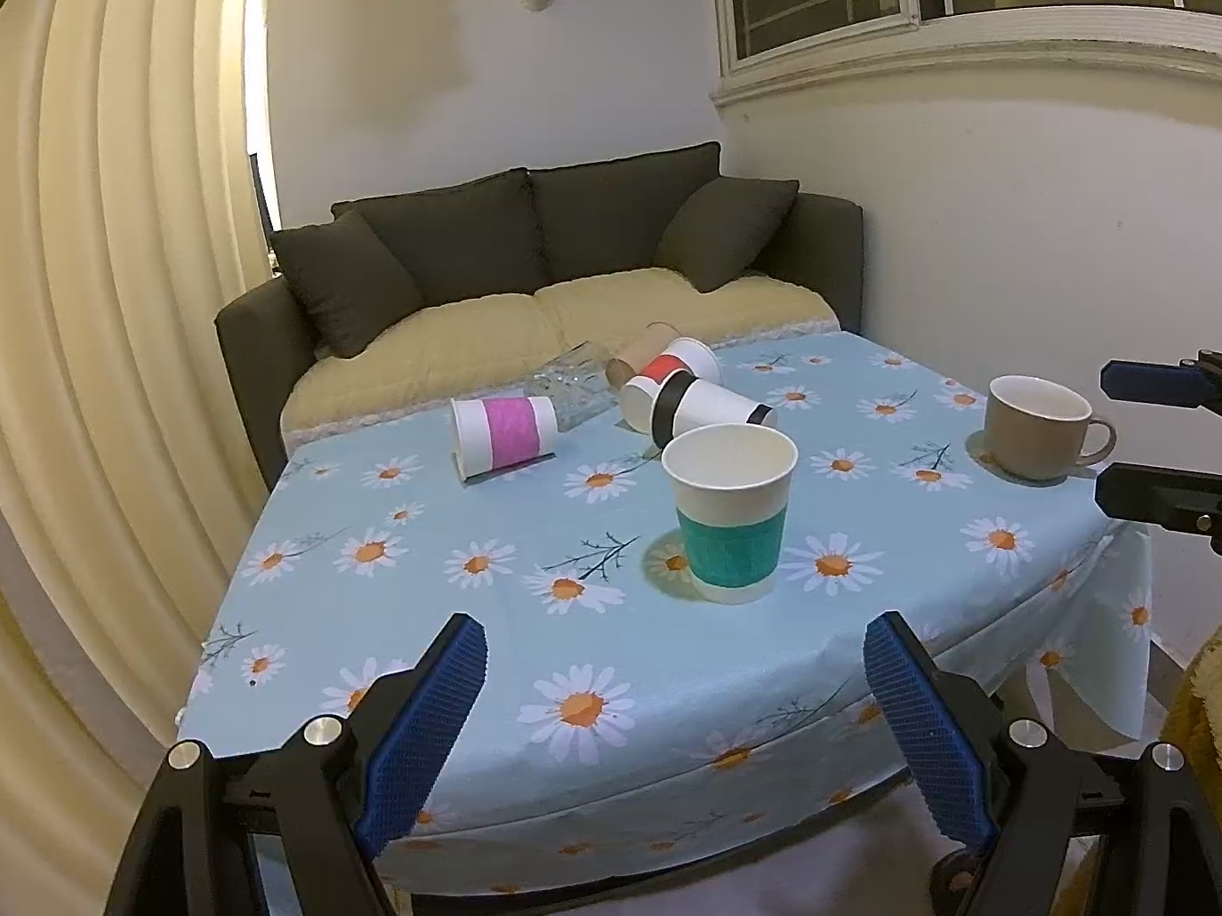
To bring the beige mug to the teal-banded paper cup, should the robot move it toward the left or the right side of the image?
(A) right
(B) left
B
Is the teal-banded paper cup too wide for a parallel gripper with a 3.9 cm stroke?
(A) Yes
(B) No
A
